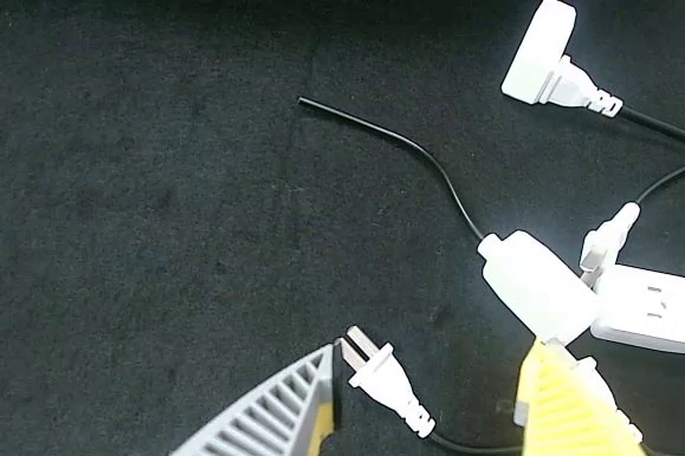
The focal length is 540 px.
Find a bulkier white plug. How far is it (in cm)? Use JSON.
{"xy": [535, 285], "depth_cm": 22.6}
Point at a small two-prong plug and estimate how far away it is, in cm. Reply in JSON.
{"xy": [382, 376], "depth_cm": 22.3}
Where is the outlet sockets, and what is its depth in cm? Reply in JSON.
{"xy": [658, 308], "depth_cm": 22.8}
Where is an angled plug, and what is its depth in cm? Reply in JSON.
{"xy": [554, 65], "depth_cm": 26.9}
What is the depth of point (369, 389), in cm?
22.2
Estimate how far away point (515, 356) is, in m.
0.239
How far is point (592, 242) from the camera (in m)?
0.241
